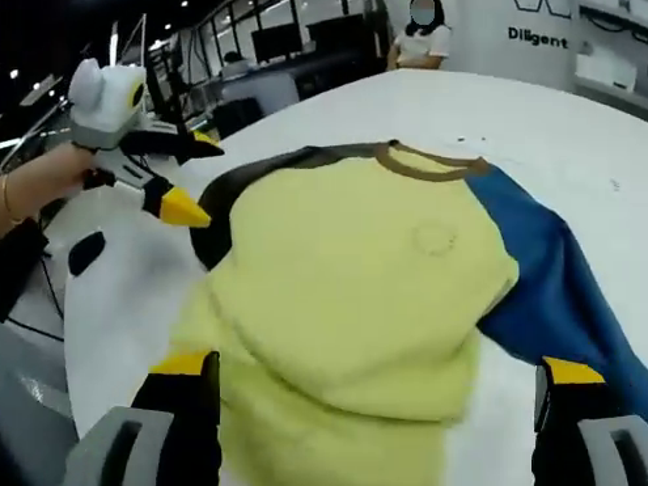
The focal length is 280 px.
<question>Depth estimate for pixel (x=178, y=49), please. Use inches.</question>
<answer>75.9 in</answer>
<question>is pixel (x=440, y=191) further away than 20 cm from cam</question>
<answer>Yes</answer>
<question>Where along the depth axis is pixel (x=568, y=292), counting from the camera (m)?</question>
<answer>0.126 m</answer>
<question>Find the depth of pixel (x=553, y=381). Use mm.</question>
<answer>58 mm</answer>
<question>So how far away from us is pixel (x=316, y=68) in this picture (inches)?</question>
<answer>72.0 in</answer>
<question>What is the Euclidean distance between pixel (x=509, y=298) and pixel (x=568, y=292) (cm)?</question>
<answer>4.4 cm</answer>
